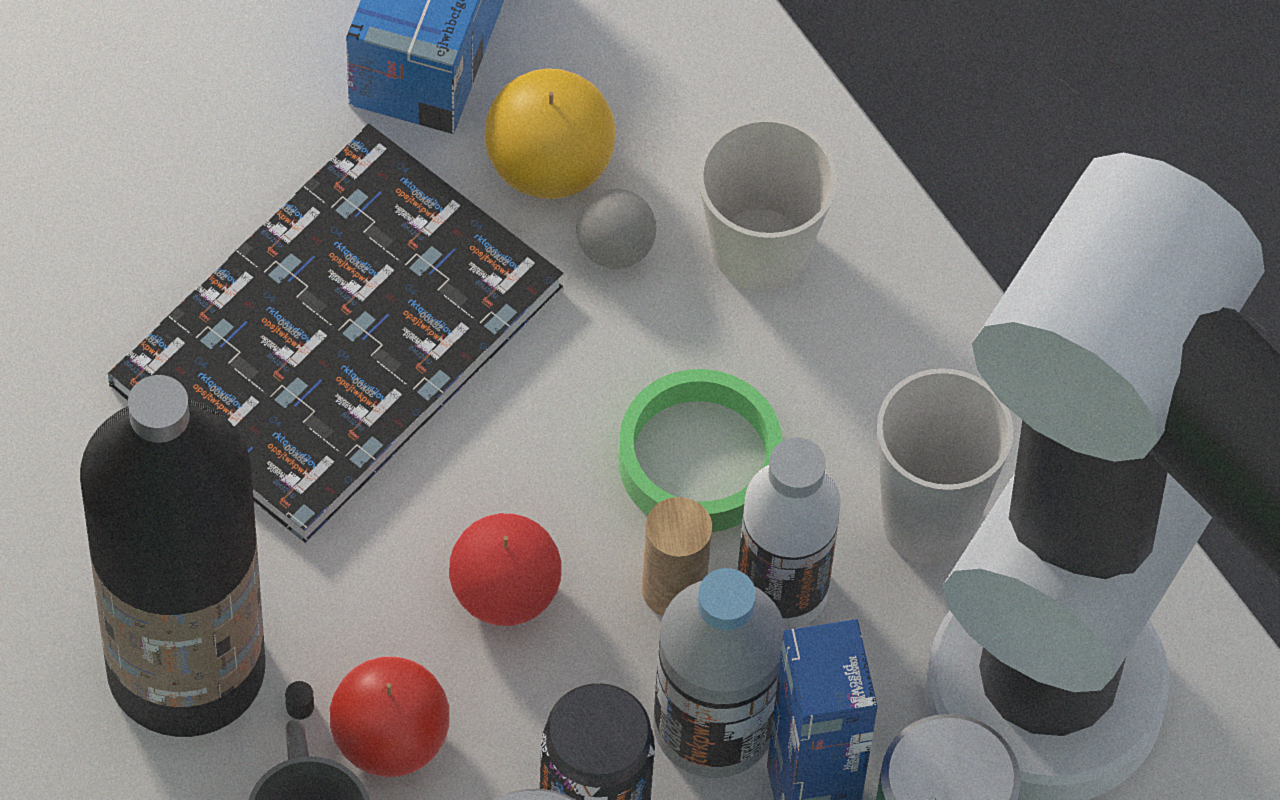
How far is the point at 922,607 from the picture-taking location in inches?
117.42

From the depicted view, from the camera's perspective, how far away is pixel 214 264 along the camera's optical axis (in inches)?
120.91

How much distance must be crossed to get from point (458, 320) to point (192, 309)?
151mm

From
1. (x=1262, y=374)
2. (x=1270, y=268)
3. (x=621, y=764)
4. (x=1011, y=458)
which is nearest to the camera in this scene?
(x=1262, y=374)

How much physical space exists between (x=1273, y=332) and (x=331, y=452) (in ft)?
3.42

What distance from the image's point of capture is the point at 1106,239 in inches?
99.71

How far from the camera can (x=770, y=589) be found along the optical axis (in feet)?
9.62

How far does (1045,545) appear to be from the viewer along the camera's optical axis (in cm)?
272.2

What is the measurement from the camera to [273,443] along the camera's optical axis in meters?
3.00

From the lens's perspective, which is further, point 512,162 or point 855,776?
point 512,162

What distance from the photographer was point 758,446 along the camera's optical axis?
3.03m

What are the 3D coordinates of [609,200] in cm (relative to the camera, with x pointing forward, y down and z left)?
(304.7, -11.4, 1.7)

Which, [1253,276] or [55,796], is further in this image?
[55,796]

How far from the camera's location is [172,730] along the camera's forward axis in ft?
9.60

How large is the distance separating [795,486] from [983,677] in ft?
0.54

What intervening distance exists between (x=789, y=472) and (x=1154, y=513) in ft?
0.74

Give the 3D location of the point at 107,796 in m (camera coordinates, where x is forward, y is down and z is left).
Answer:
(2.914, 0.216, 0.290)

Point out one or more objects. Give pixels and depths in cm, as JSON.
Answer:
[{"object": "cylinder", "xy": [674, 550], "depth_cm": 290.8}, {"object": "cup", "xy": [939, 461], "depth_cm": 299.5}]
